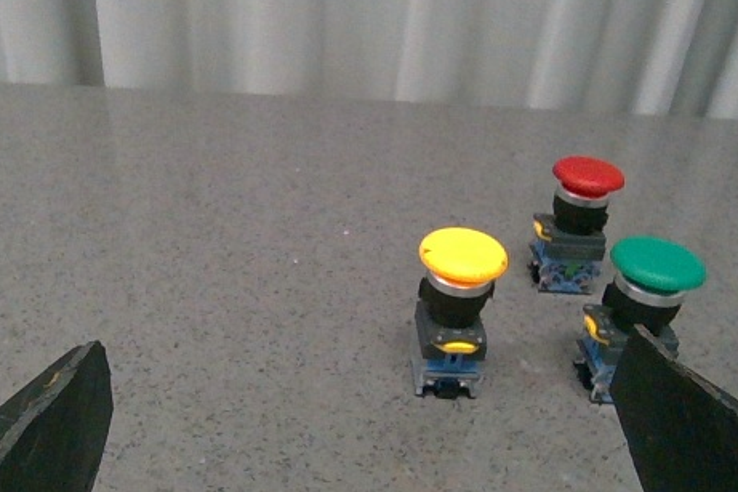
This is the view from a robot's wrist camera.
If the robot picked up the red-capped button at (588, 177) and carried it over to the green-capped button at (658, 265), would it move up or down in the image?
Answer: down
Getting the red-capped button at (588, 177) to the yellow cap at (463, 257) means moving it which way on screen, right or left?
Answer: left
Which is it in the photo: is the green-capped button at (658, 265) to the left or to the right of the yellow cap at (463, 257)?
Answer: right
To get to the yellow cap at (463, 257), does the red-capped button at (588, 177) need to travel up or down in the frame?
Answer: down
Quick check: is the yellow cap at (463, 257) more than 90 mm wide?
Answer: no
